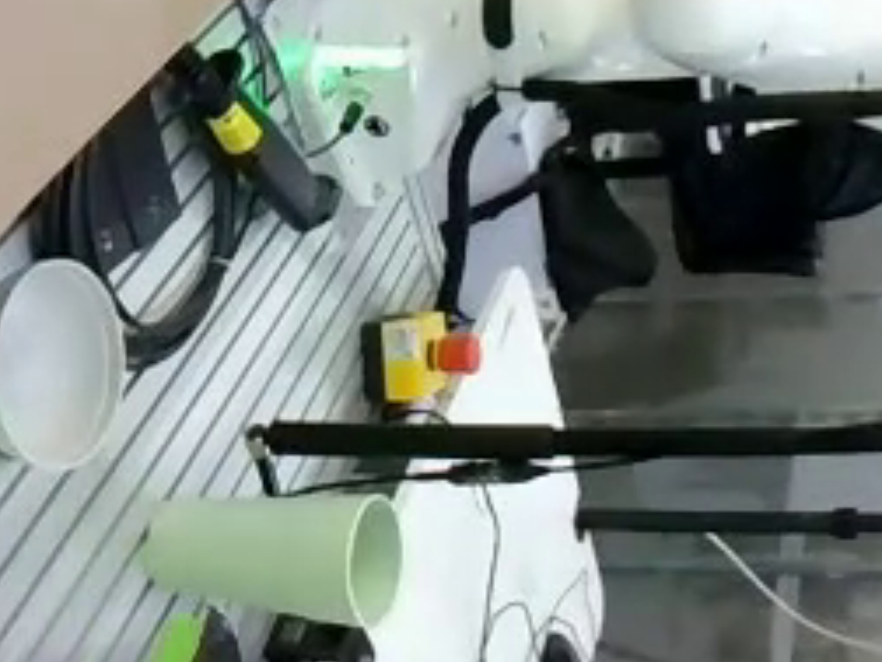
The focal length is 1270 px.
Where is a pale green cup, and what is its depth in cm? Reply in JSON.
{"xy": [320, 558], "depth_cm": 77.6}
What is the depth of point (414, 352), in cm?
116.3
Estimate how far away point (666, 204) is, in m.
3.322
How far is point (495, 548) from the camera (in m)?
1.276
